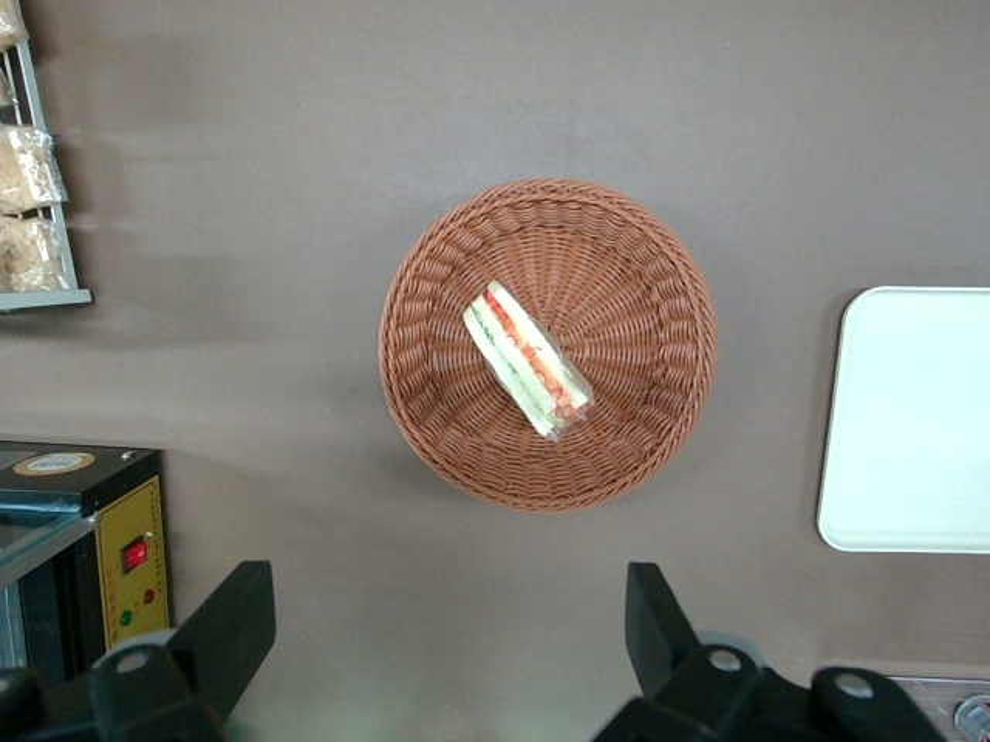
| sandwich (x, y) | (526, 360) |
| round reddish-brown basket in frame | Y. |
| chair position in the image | Not in view. |
